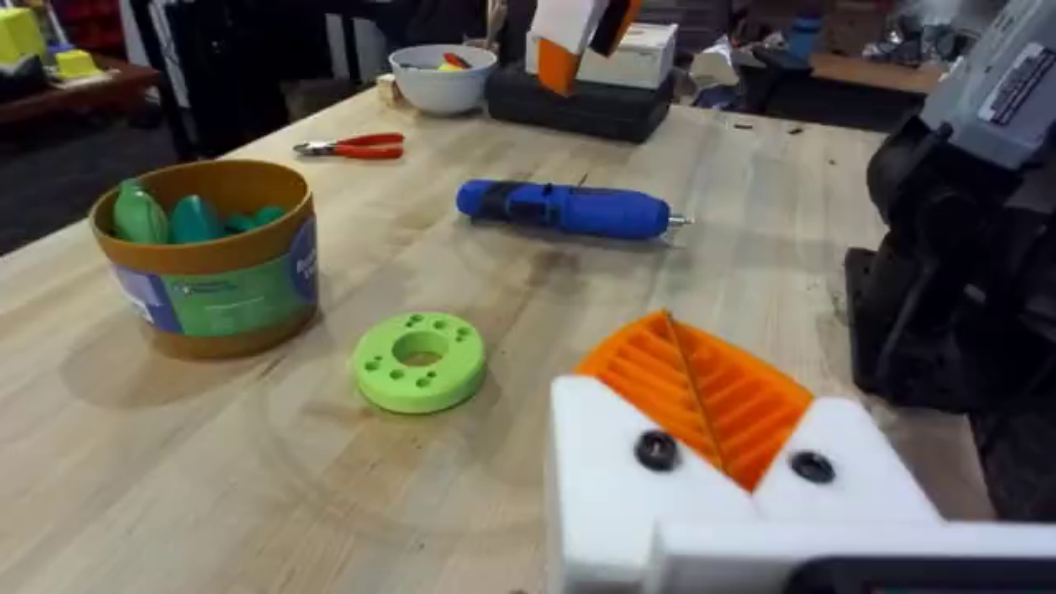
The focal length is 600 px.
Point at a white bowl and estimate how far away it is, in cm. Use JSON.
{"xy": [441, 75], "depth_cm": 80.0}
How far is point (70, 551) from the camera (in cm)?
30.5
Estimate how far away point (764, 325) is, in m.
0.476
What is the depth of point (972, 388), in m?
0.401
